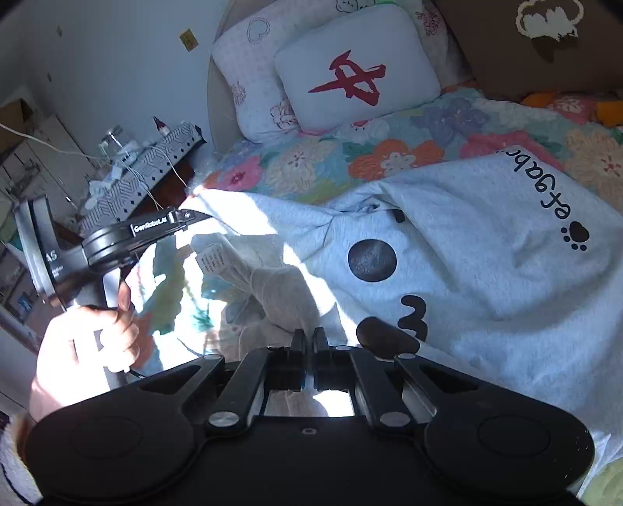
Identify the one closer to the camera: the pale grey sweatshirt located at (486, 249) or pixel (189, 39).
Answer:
pale grey sweatshirt located at (486, 249)
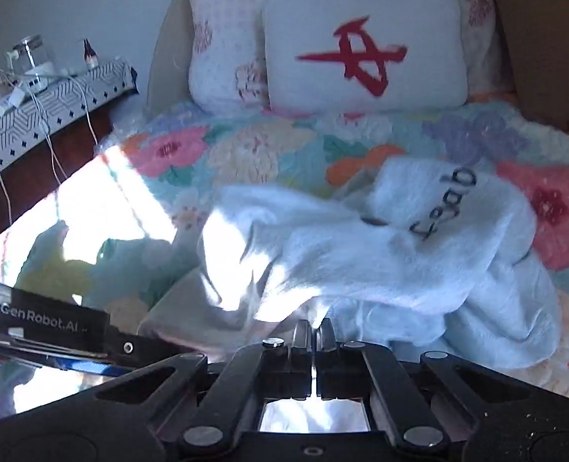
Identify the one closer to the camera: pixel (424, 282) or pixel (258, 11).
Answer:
pixel (424, 282)
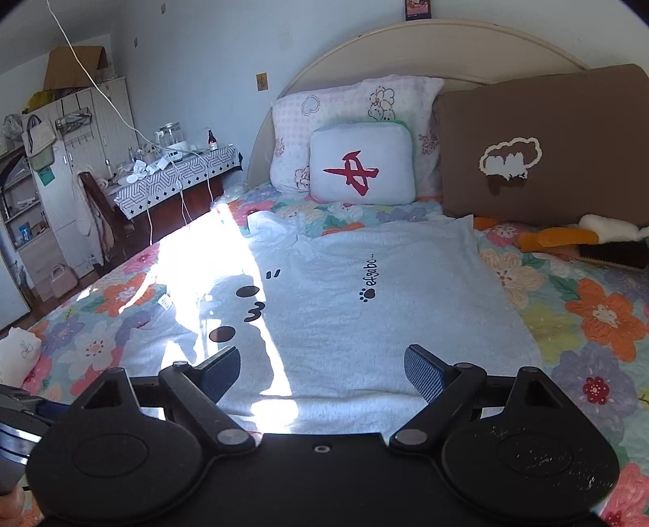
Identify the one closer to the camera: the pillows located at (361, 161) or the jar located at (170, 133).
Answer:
pillows
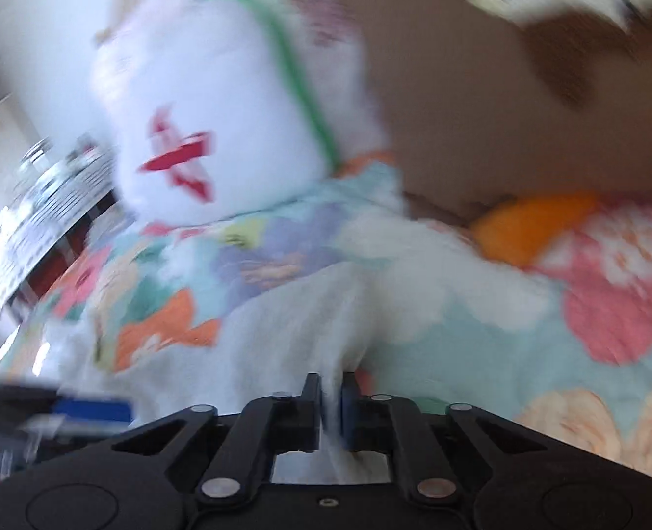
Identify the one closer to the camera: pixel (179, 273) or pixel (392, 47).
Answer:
pixel (392, 47)
